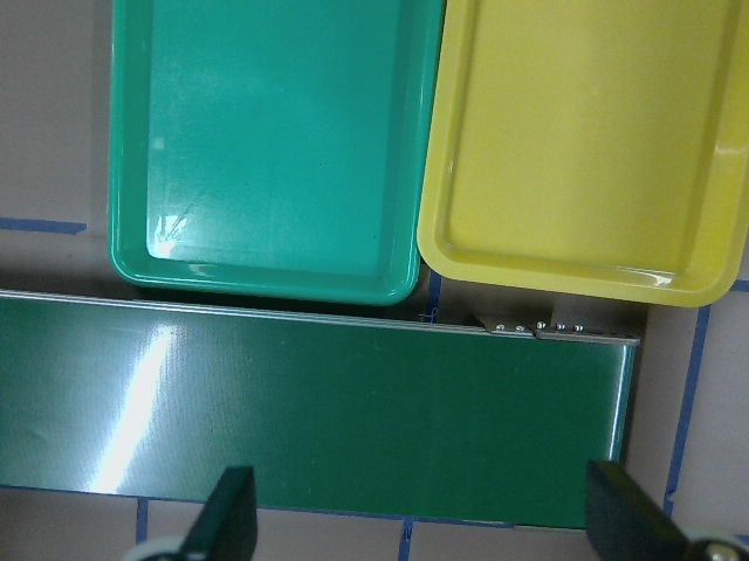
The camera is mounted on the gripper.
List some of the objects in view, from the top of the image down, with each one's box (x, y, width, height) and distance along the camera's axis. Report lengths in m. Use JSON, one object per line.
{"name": "yellow plastic tray", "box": [418, 0, 331, 306], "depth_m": 0.452}
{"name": "green plastic tray", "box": [110, 0, 334, 304], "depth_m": 0.452}

